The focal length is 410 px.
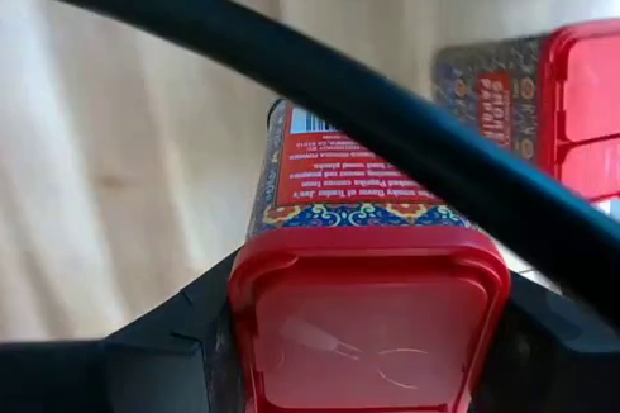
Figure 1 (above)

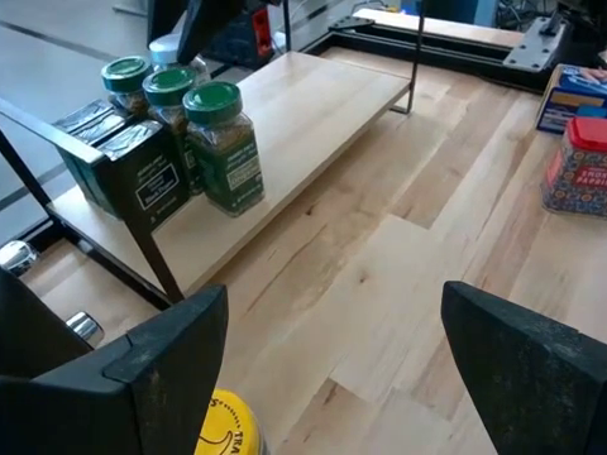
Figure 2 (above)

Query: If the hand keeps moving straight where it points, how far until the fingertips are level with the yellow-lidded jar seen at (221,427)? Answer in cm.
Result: 4.9 centimetres
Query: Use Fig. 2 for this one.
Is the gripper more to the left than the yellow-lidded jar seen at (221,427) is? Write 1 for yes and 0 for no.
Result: 0
